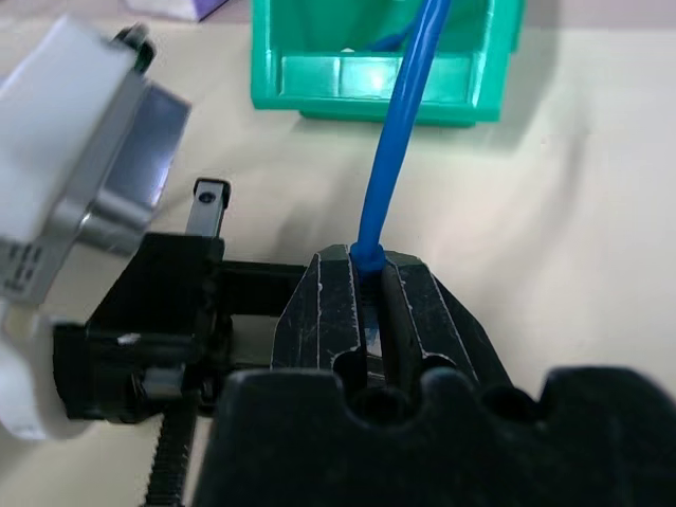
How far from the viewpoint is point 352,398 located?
2.45 inches

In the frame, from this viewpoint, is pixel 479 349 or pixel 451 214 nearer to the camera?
pixel 479 349

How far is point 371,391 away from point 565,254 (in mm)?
126

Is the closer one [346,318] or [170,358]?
[346,318]

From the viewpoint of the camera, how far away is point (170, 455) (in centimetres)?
11.7

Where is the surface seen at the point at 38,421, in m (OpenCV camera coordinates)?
(-0.077, 0.044, 0.106)

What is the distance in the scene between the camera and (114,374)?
4.34 inches

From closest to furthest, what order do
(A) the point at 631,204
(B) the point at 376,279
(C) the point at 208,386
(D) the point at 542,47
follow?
(B) the point at 376,279 < (C) the point at 208,386 < (A) the point at 631,204 < (D) the point at 542,47

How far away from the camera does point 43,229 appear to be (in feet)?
0.240

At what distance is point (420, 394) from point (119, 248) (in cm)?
6.2

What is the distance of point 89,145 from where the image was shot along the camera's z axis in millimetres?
75

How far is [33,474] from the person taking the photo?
0.144 metres

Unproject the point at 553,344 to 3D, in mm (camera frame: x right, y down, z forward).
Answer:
(72, 30, 139)

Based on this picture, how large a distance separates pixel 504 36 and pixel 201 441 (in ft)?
0.647

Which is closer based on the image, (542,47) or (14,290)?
(14,290)

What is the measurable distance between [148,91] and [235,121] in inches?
6.66

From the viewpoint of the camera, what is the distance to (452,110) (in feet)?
0.612

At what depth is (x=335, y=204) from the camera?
0.196 m

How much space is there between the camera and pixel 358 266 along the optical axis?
10.0 cm

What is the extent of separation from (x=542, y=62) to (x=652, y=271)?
136mm

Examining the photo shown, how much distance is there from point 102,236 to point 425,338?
0.202ft

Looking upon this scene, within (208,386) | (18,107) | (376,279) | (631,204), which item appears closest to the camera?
(18,107)

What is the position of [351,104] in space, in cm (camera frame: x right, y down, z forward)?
(0.7, -7.2, 20.1)
